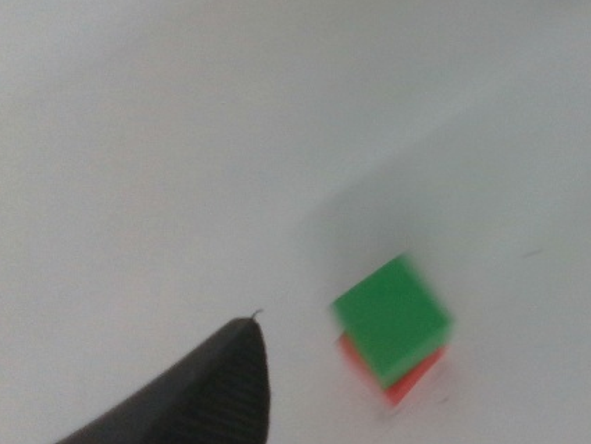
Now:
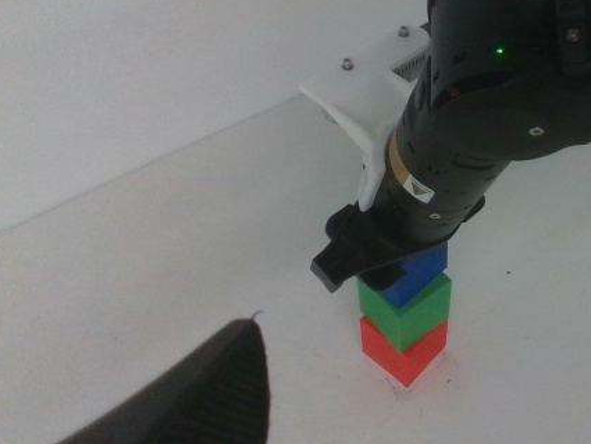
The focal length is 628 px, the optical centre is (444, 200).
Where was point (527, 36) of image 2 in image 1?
moved
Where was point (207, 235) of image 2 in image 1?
[170, 193]
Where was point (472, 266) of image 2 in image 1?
[485, 249]
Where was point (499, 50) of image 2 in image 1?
moved
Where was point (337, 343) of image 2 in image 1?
[321, 345]
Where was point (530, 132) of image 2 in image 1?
moved
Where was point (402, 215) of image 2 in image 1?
moved
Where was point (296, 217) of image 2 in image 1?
[276, 172]
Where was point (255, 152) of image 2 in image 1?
[226, 77]
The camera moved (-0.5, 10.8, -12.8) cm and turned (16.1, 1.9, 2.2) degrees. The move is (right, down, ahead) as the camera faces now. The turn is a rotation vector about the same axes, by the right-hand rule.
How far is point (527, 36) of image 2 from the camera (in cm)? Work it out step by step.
Match in image 1: it moved, so can't triangulate
Estimated depth ≈ 21.7 cm
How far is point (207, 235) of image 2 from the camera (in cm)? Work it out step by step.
Match in image 1: (170, 193)
Lens distortion: small
Without the rotation = (170, 193) rotated by (-16.1, -1.9, -2.2) degrees = (136, 387)
Disparity in y = 387 - 235 = 152 px
Pixels from centre = 387 - 200 = 187 px
Depth = (focal length · move down - pixels from centre · move ahead) / disparity = (628 · 10.8 - 187 · (-12.8)) / 152 = (6782.4 - (-2393.6)) / 152 = 9176 / 152 = 60.4 cm
